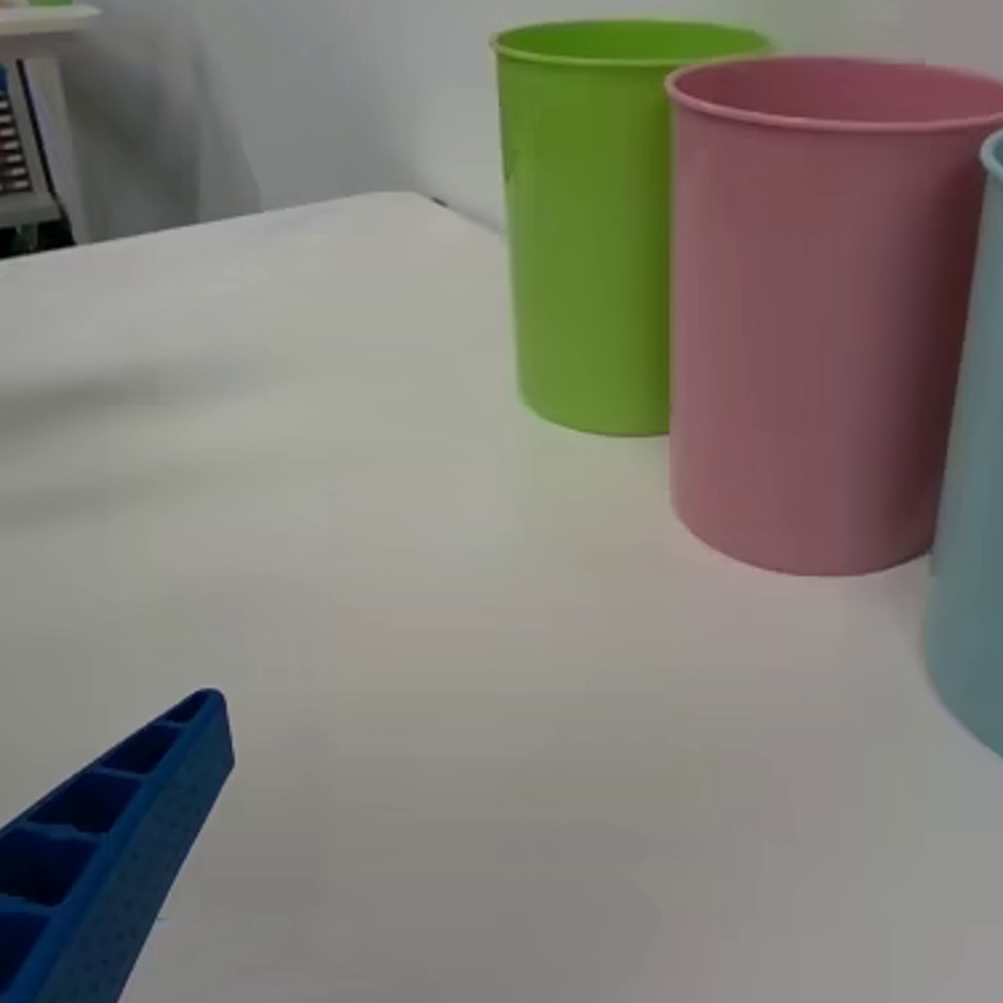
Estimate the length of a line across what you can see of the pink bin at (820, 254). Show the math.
Physical span ≈ 26.5 cm
Opposite edges: (845, 60), (845, 572)
Apparent span = 572 − 60 = 512 px
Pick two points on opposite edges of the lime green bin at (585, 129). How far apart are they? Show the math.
Physical span ≈ 26.3 cm
Opposite edges: (630, 20), (630, 433)
Apparent span = 433 − 20 = 413 px
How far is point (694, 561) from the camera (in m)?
0.528
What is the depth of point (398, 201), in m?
1.078
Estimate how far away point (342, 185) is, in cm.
128.9
